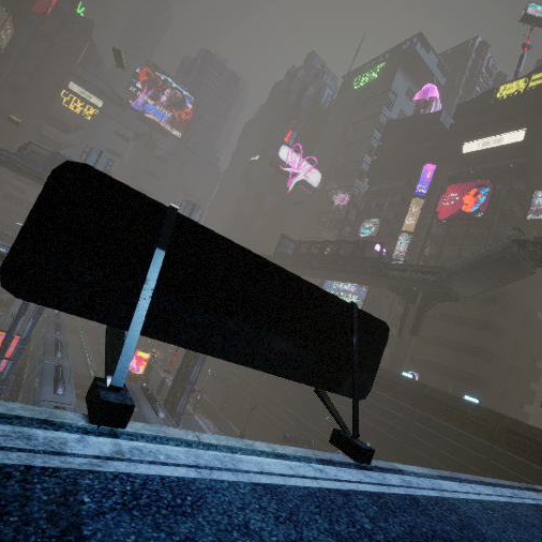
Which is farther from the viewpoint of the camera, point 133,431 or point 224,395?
point 224,395

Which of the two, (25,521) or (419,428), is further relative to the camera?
(419,428)

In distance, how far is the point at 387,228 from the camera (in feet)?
178

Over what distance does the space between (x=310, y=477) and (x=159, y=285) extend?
3638mm

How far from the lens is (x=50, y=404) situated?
68.2 feet

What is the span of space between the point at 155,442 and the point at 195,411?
146ft

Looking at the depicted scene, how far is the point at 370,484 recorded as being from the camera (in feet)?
17.2

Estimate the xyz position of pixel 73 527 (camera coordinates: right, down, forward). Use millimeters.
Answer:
(-1308, 1706, 2303)

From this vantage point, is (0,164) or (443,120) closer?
(0,164)

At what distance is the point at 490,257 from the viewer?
28.3m

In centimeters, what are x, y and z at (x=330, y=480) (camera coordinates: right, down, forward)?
(85, 298, 479)

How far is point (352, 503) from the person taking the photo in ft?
14.1

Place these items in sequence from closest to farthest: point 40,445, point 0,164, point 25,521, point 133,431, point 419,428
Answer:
point 25,521, point 40,445, point 133,431, point 419,428, point 0,164

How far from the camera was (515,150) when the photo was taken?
41.9m

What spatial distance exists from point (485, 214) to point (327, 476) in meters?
42.5

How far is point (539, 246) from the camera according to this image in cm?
2536

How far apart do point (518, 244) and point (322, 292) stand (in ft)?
88.9

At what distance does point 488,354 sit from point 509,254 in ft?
49.8

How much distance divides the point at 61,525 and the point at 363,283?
43104mm

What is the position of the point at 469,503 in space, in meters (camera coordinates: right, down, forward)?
(3.75, 4.39, 6.22)

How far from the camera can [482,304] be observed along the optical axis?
36543 millimetres

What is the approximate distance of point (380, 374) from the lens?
31471mm

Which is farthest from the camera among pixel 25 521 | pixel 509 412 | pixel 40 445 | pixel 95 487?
pixel 509 412
